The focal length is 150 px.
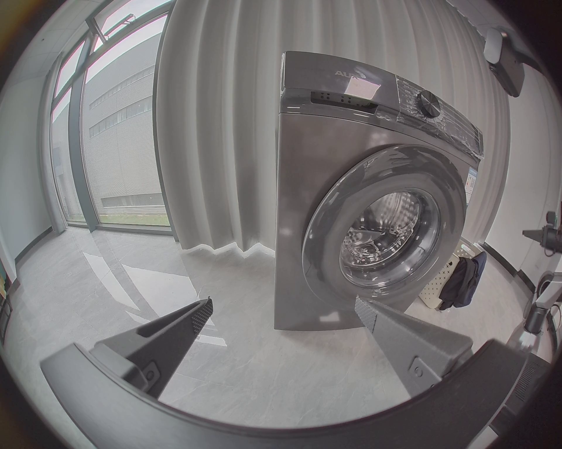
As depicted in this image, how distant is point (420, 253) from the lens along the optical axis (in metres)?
0.355

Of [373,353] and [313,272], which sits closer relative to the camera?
[313,272]

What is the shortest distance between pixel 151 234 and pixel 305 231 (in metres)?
1.485

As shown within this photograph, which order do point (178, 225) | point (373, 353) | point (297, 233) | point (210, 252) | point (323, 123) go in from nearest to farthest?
1. point (323, 123)
2. point (297, 233)
3. point (373, 353)
4. point (178, 225)
5. point (210, 252)

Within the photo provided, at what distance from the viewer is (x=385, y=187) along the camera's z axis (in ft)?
0.846

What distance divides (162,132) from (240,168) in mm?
495

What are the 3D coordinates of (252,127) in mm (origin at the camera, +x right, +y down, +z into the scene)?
(-144, -492, 684)

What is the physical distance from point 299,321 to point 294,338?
0.348ft

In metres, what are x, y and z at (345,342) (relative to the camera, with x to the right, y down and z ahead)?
(0.269, 0.488, 0.504)

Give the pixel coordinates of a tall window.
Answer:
(79, 146)

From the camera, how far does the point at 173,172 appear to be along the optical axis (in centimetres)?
74.0

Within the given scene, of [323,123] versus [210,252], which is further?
[210,252]

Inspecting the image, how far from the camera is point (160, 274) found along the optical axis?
77.3cm

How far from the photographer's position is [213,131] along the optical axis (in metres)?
0.681

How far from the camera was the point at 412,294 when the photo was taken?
44.4 cm

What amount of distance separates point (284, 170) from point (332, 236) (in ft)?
0.530

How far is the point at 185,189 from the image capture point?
0.817m

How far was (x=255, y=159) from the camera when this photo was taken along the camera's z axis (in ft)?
2.516

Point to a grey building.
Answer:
[126,94]

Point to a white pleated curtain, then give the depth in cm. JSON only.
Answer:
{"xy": [222, 116], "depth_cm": 65.0}
